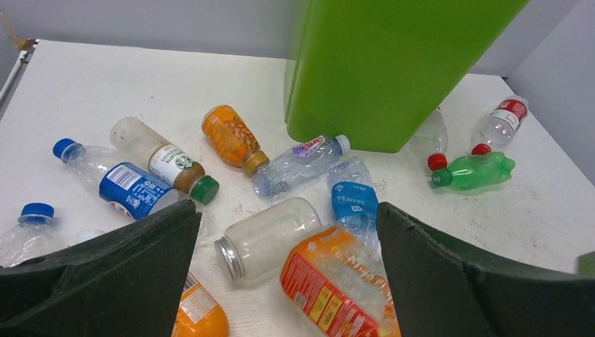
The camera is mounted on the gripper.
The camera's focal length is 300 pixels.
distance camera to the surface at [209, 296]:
31.6 centimeters
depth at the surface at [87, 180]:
40.7 centimeters
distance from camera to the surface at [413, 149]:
60.0 centimeters
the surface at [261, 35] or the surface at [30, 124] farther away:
The surface at [261, 35]
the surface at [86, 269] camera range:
7.1 centimeters
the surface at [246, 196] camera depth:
46.4 centimeters
